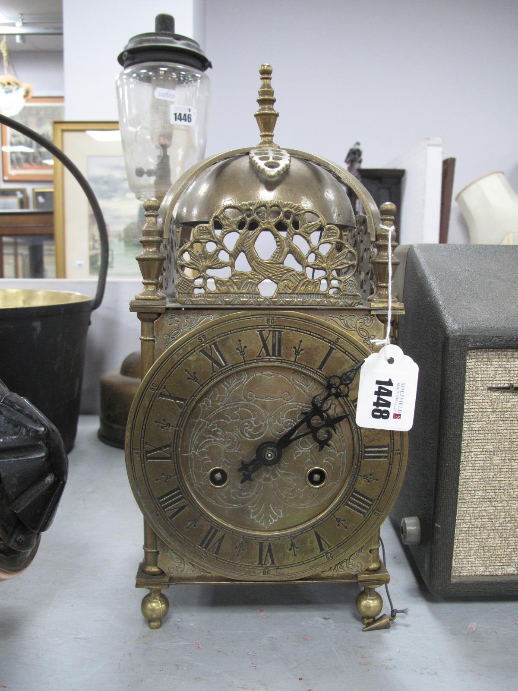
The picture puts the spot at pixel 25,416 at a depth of 0.48 m.
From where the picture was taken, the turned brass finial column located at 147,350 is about 0.58 m away.
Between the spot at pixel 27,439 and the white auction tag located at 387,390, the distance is 0.22 m.
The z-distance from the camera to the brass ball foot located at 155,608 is 0.58 m.
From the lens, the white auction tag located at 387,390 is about 0.56 m away.
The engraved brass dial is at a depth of 0.58 m.
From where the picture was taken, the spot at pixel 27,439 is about 0.48 m away.
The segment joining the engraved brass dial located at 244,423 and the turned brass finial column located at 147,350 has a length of 0.08 m.
